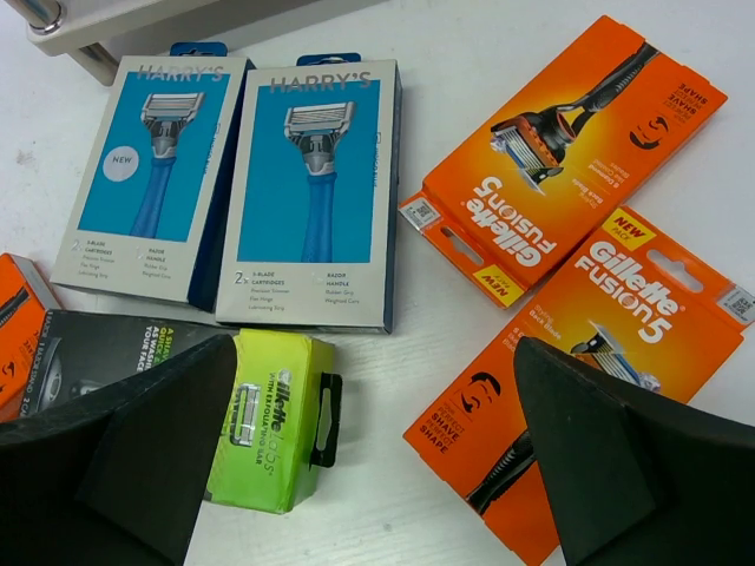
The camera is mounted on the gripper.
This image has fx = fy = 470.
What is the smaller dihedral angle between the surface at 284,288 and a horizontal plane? 1°
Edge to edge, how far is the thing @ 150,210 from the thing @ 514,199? 12.2 cm
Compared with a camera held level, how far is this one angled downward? 74°
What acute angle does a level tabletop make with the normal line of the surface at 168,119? 89°
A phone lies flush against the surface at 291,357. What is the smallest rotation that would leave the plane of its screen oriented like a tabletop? 2°
